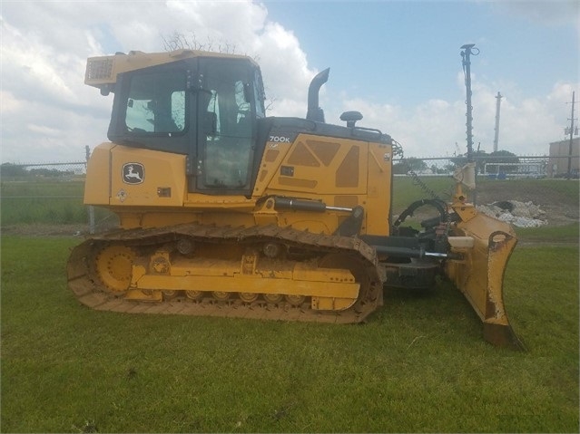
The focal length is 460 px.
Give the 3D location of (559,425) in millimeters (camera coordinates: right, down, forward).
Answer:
(1852, 1434, 3186)

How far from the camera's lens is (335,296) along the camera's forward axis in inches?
211

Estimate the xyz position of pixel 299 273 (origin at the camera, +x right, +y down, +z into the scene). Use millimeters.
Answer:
(117, 658, 5418)

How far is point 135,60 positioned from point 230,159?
177 cm

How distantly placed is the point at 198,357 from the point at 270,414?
1178mm

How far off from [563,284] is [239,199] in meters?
5.02

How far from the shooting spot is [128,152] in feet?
18.9

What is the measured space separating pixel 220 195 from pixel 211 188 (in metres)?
0.13

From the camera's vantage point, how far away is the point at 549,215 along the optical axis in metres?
15.2

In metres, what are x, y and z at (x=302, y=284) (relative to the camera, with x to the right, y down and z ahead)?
(0.15, 0.79, 5.41)

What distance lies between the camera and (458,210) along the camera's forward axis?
262 inches

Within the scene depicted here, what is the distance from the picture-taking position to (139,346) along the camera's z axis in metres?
4.54

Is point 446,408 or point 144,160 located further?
point 144,160

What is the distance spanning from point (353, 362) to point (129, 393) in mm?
1886

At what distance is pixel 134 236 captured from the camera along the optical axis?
554cm

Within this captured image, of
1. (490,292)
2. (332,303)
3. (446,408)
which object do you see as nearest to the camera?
(446,408)

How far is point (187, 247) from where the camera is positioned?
18.8ft

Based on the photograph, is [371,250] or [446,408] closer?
[446,408]

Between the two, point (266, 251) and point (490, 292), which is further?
point (266, 251)

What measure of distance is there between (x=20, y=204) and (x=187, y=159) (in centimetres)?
1110

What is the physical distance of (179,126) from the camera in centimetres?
575

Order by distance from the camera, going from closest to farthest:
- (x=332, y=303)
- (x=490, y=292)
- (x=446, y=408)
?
(x=446, y=408)
(x=490, y=292)
(x=332, y=303)

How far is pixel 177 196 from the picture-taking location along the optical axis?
557cm
